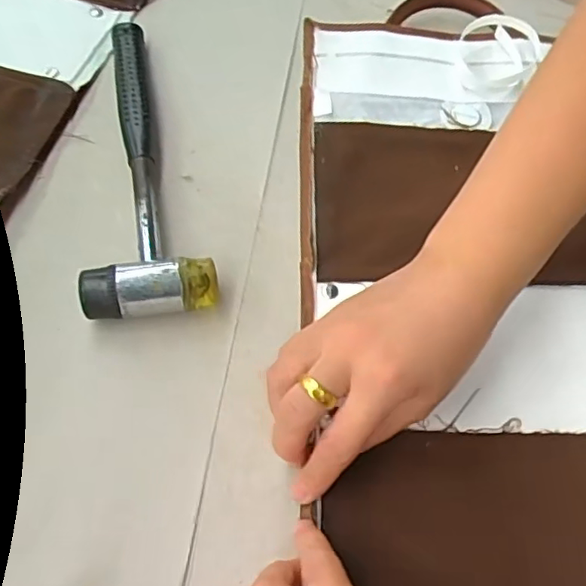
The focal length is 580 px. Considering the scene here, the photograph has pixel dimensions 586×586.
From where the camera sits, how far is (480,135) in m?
0.398

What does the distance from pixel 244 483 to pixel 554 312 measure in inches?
7.79

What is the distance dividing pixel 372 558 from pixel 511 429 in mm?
99

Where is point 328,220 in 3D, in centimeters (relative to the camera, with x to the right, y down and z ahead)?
(2.1, -4.4, 35.5)

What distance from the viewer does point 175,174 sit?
14.43 inches

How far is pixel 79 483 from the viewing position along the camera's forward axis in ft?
0.901

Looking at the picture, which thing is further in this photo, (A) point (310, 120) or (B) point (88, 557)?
(A) point (310, 120)

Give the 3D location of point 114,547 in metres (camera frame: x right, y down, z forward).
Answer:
(-0.081, 0.115, 0.262)

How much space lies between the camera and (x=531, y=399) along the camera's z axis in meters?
0.309

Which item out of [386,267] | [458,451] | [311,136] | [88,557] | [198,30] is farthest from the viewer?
[198,30]

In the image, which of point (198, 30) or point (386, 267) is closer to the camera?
point (386, 267)

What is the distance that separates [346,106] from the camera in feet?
1.314

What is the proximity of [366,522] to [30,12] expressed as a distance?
17.08 inches

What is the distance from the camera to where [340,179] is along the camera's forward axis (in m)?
0.372

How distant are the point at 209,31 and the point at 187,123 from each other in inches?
4.23

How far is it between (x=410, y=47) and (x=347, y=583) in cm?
36.6

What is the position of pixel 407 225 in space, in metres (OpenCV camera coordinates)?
(0.069, -0.041, 0.351)

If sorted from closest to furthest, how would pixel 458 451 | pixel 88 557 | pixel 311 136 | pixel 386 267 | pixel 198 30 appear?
1. pixel 88 557
2. pixel 458 451
3. pixel 386 267
4. pixel 311 136
5. pixel 198 30

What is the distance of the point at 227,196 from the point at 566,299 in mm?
213

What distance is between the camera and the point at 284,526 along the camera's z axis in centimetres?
27.1

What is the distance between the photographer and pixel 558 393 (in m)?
0.311

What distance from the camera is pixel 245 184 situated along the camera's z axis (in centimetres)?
37.5

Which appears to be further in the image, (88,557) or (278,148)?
(278,148)
